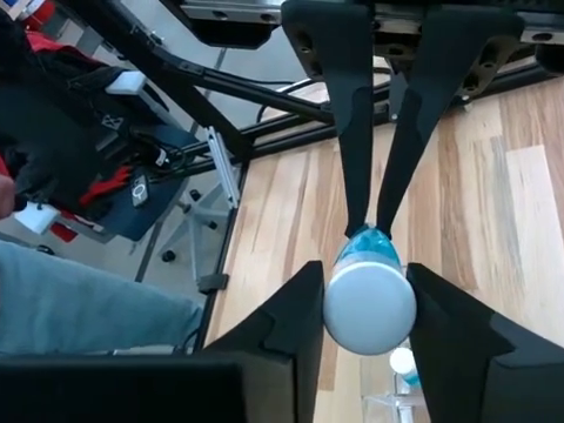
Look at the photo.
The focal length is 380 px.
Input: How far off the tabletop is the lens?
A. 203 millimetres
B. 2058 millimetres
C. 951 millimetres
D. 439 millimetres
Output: D
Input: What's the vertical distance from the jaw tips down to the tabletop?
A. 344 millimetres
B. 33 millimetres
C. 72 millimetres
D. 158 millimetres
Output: A
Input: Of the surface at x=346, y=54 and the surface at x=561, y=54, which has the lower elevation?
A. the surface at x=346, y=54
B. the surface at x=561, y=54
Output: B
